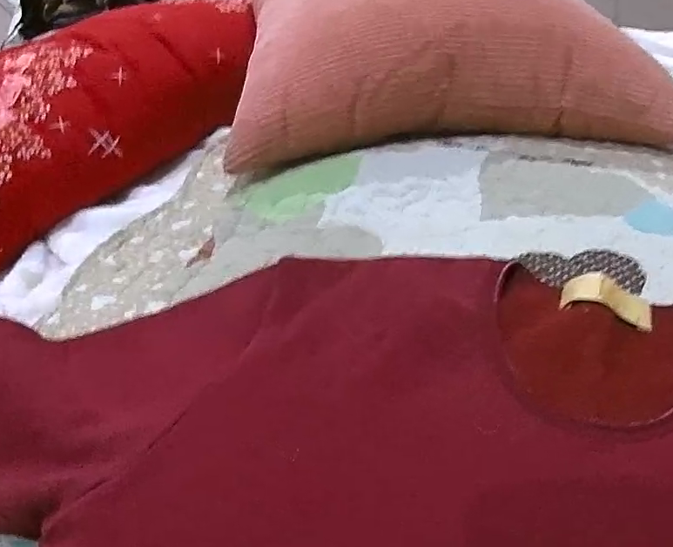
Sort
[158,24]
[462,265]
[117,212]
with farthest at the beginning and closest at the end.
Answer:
1. [158,24]
2. [117,212]
3. [462,265]

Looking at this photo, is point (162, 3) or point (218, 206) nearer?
point (218, 206)

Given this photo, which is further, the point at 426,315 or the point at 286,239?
the point at 286,239

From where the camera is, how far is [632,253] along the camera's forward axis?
0.922 feet

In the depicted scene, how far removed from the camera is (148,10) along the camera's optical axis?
1.908 feet

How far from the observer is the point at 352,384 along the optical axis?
207 millimetres

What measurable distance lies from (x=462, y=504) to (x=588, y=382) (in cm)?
8.1

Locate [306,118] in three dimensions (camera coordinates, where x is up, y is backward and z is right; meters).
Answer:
(0.118, -0.393, -0.022)

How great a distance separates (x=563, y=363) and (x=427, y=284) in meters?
0.08

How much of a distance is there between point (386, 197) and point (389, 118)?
8.3 cm

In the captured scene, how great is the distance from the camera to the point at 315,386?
0.21 meters

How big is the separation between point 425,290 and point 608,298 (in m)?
0.09

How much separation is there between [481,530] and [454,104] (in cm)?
34.5

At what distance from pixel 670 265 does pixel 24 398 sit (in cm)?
34.0

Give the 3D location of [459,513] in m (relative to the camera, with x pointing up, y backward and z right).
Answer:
(-0.073, -0.152, 0.039)

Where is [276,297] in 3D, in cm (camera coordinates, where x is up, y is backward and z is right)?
(-1.1, -26.3, -2.9)

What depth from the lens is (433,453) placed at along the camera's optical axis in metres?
0.17

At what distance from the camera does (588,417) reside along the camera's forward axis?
0.18 m

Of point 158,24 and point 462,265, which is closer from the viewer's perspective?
point 462,265

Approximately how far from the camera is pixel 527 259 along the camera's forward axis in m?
0.29

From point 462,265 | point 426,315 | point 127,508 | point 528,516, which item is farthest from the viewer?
point 462,265

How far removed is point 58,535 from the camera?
162mm

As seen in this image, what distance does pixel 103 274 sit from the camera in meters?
0.35
